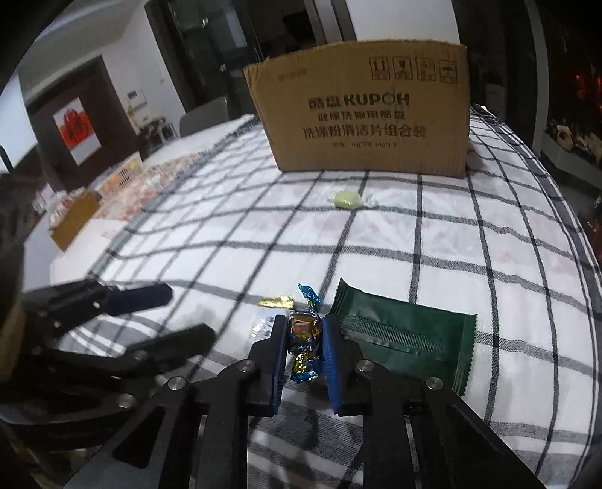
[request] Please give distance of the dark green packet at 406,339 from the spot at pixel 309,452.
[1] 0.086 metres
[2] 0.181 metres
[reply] 1
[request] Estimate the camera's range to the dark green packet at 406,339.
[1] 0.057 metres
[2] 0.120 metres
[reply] 2
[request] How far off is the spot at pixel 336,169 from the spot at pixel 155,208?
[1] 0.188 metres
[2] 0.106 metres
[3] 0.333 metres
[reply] 3
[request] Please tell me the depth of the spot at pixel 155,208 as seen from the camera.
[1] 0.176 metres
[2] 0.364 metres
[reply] 2
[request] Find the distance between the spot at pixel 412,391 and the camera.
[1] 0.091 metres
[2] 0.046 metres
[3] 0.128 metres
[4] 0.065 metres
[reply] 4
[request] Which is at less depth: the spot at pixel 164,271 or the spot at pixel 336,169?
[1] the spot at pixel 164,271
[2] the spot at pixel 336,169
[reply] 1
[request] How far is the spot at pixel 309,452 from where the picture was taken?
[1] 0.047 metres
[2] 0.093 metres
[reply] 2
